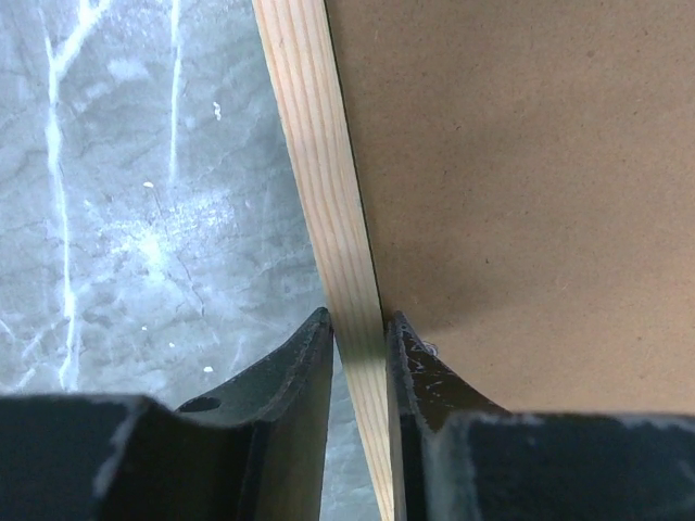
**Question:** Depth reading at point (491,447), in metres? Just the number.
**Answer:** 0.031

**Question:** Is point (60,46) set back farther from the camera than point (665,271)?
**Answer:** nope

**Question:** Is it the case that point (661,129) is closer to the camera than point (555,334)?
**Answer:** yep

**Question:** Quick one: depth of point (413,296), in metres? Just the number.
**Answer:** 0.152

**Question:** Tell me the distance between the camera and point (440,76). (in metres) Just the number.
**Answer:** 0.121

**Question:** Using depth, how far is point (60,46) from point (661,129), in metres? Just the number.
**Answer:** 0.164

**Question:** dist point (413,296) to point (491,447), in metres? Just the number.
**Answer:** 0.121

